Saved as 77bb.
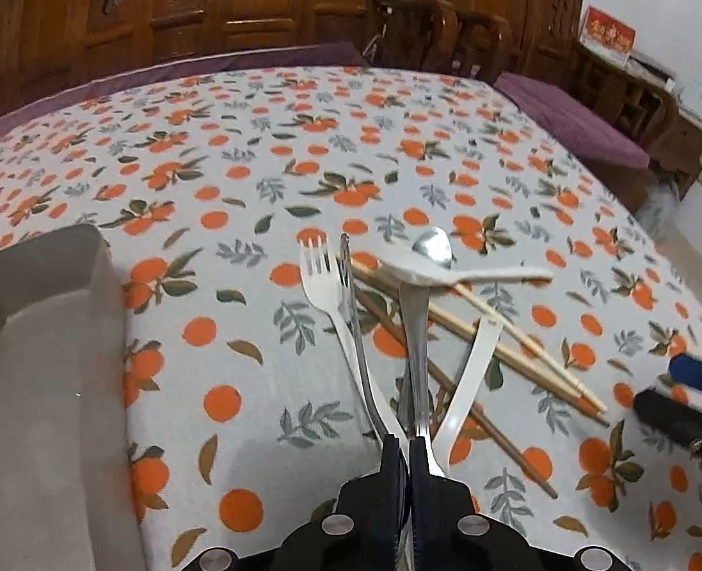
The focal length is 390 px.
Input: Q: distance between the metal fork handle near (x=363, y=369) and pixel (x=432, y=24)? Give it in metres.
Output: 0.753 m
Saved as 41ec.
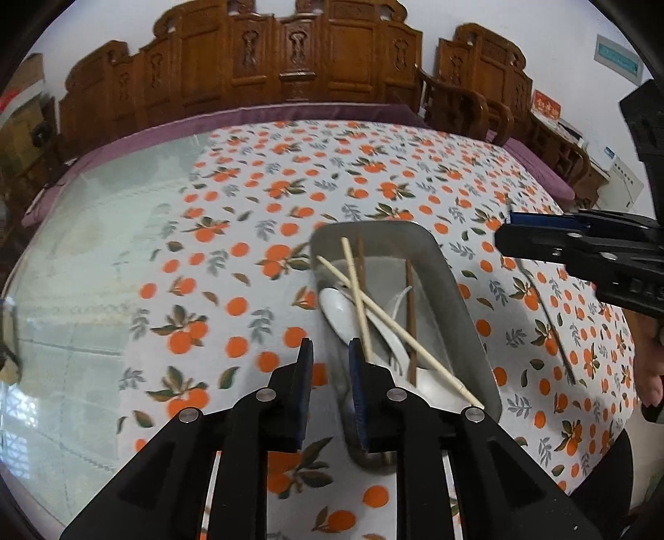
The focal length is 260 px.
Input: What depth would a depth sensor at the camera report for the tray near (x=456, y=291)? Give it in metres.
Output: 0.204 m
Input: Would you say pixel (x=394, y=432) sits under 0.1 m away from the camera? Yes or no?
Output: yes
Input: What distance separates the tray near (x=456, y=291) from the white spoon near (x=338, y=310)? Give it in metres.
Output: 0.105 m
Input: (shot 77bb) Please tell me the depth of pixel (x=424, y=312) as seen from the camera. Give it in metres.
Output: 0.238 m
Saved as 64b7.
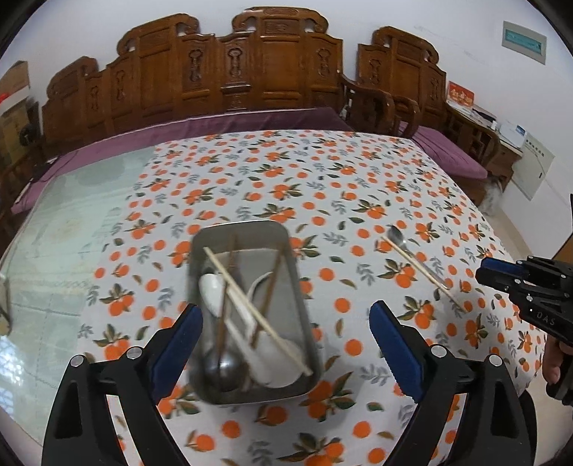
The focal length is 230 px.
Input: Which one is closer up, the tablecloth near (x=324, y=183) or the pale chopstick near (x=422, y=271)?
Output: the pale chopstick
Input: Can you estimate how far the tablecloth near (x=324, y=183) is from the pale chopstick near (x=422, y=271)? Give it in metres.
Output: 0.250 m
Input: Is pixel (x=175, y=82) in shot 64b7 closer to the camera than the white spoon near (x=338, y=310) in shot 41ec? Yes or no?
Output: no
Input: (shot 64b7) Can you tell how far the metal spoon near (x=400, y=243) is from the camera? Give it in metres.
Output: 0.342 m
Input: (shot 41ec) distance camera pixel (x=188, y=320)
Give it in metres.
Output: 0.224 m
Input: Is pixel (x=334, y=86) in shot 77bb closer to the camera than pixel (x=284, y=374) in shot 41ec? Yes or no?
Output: no
